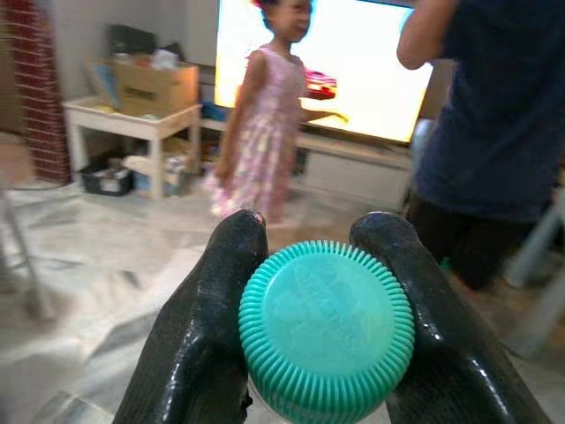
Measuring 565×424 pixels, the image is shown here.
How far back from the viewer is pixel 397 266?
7.2 cm

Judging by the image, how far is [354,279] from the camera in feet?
0.222

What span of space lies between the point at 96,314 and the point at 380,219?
1263 mm

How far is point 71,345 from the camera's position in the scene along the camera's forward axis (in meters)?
1.031

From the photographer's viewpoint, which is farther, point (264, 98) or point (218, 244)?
point (264, 98)

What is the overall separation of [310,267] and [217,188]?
1156 mm

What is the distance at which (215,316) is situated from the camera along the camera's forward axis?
0.203ft

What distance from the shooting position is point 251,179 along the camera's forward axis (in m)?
1.150

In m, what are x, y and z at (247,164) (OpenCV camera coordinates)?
(-0.106, -0.136, 1.138)

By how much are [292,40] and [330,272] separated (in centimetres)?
111.6

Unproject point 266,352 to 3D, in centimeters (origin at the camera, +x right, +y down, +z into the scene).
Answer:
(-0.3, 2.5, 6.1)

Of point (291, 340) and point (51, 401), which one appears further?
point (51, 401)

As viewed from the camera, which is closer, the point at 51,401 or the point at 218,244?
the point at 218,244

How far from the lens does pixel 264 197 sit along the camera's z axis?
1176 millimetres

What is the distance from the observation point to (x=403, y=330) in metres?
0.063

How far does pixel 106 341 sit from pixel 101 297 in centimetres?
19.2

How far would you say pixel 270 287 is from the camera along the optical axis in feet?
0.217

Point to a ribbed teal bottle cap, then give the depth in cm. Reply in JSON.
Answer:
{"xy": [325, 331], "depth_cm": 6.2}
